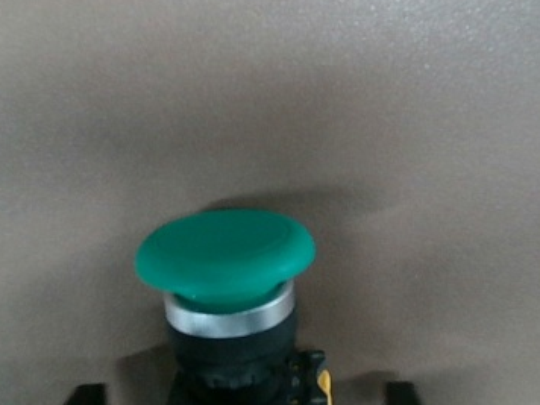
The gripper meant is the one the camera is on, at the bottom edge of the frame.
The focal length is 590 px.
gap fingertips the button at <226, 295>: 5.9 cm
